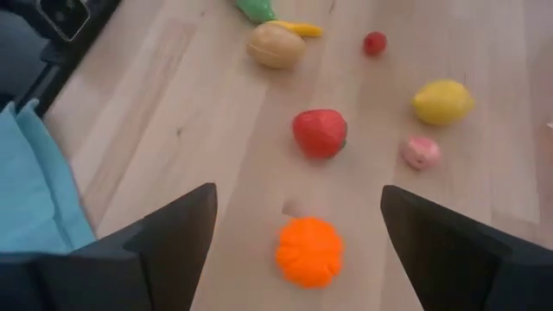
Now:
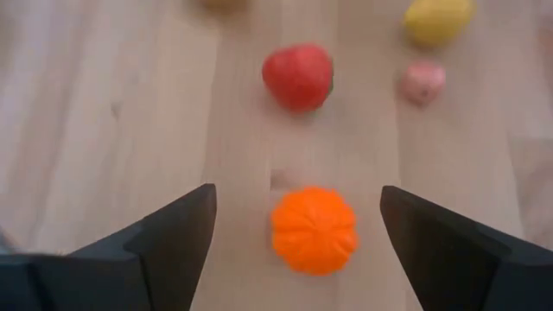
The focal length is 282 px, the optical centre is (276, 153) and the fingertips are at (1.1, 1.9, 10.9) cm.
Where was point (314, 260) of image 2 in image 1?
[305, 275]
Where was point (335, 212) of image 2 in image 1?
[327, 239]
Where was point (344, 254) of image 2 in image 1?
[328, 274]
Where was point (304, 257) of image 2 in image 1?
[298, 271]
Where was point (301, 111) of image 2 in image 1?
[316, 158]
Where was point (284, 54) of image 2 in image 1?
[311, 115]
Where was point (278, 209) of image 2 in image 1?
[285, 229]
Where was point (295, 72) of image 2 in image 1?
[316, 129]
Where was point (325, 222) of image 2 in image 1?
[317, 245]
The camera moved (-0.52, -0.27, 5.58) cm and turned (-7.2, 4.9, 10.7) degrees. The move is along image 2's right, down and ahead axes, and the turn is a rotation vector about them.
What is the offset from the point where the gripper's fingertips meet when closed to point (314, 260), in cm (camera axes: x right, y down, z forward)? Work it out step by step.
Same point in image 1: (305, 275)
Lens distortion: small
With the camera's turn undone = (305, 275) rotated by (7.2, -4.9, -10.7) degrees = (298, 229)
Parallax in y = 229 - 260 = -31 px
Pixels from centre = 229 - 153 = 76 px
Depth = (focal length * move down - pixels from centre * move ahead) / parallax = (282 * (-0.27) - 76 * 5.58) / (-31) = (-76.14 - 424.08) / (-31) = -500.22 / (-31) = 16.1 cm
Right of the camera = (x - centre x) * depth / focal length = (314 - 276) * 16.1 / 282 = 2.2 cm
Down from the camera = (y - centre y) * depth / focal length = (260 - 153) * 16.1 / 282 = 6.1 cm
From the fingertips = (right, down, depth) - fingertips = (2.2, 6.1, 16.1) - (1.1, 1.9, 10.9) = (1.1, 4.2, 5.2) cm
Between the fingers? no
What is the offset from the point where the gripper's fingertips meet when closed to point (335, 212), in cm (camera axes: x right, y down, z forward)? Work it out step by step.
Same point in image 1: (327, 239)
Lens distortion: small
With the camera's turn undone = (327, 239) rotated by (7.2, -4.9, -10.7) degrees = (313, 193)
Parallax in x = 313 - 335 = -22 px
Pixels from centre = 313 - 276 = 37 px
Depth = (focal length * move right - pixels from centre * move ahead) / parallax = (282 * (-0.52) - 37 * 5.58) / (-22) = (-146.64 - 206.46) / (-22) = -353.1 / (-22) = 16.1 cm
Right of the camera = (x - centre x) * depth / focal length = (335 - 276) * 16.1 / 282 = 3.4 cm
Down from the camera = (y - centre y) * depth / focal length = (212 - 153) * 16.1 / 282 = 3.4 cm
From the fingertips = (right, down, depth) - fingertips = (3.4, 3.4, 16.1) - (1.1, 1.9, 10.9) = (2.3, 1.5, 5.2) cm
Between the fingers? no
